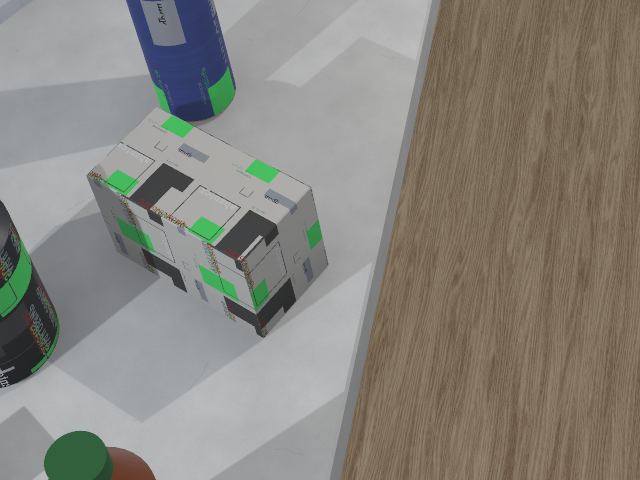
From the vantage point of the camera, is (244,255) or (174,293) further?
(174,293)

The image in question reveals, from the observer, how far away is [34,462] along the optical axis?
2.843 ft

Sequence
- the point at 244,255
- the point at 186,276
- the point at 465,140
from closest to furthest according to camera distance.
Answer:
the point at 244,255
the point at 186,276
the point at 465,140

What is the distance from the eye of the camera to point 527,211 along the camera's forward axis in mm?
2065

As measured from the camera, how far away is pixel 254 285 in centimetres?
86.0

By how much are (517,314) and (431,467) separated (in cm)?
24.8

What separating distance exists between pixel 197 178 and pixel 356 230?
115 mm

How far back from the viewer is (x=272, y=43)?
104.6 centimetres

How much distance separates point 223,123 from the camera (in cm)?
100.7

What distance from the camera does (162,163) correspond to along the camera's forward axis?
0.889 m

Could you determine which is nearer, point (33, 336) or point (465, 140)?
point (33, 336)

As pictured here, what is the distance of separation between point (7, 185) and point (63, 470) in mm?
342

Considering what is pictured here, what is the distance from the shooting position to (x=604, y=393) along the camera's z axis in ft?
6.158

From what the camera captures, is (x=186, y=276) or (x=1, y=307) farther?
(x=186, y=276)

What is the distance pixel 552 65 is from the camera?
2.222m

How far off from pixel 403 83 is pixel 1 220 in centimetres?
30.3

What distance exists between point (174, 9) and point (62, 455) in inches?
12.90

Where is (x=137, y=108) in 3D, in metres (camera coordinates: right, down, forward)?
(-0.124, -0.089, 1.026)

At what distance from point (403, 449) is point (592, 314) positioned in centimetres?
30.8

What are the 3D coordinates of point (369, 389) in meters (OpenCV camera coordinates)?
(0.063, 0.191, 1.927)

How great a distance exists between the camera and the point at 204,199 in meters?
0.867

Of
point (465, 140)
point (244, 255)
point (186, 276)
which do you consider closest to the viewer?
point (244, 255)

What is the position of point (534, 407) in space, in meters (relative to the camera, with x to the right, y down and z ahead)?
(0.267, 0.208, 1.879)
